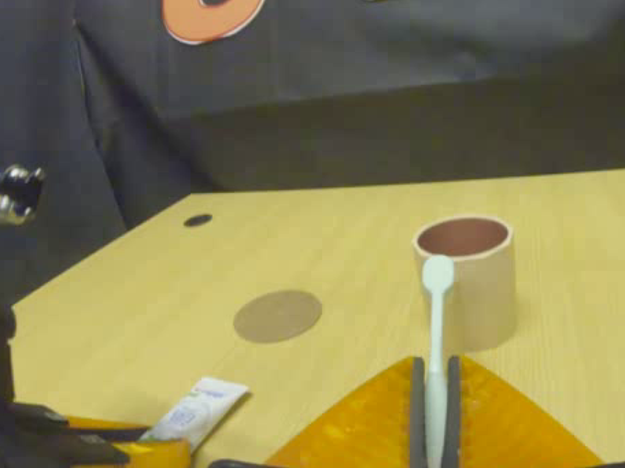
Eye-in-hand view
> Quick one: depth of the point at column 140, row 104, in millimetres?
899 mm.
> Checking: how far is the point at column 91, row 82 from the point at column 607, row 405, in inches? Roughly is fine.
45 in.
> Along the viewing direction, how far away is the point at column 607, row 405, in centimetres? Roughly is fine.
22 cm.
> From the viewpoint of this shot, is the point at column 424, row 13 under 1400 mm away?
Yes.
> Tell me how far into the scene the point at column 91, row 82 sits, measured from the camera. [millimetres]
914 mm.
